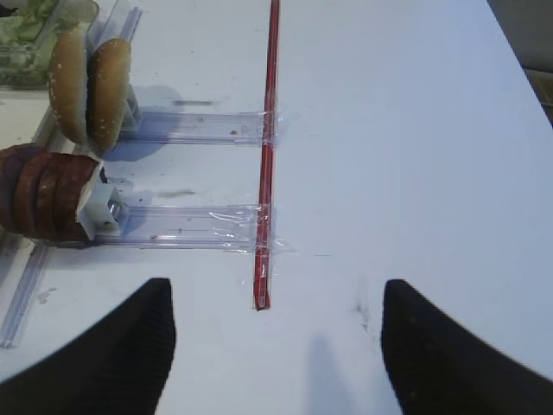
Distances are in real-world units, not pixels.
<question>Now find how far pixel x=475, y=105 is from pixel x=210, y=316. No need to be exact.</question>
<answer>32 centimeters</answer>
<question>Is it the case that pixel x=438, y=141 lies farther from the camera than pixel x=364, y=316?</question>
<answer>yes</answer>
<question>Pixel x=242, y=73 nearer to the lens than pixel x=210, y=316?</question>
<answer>no</answer>
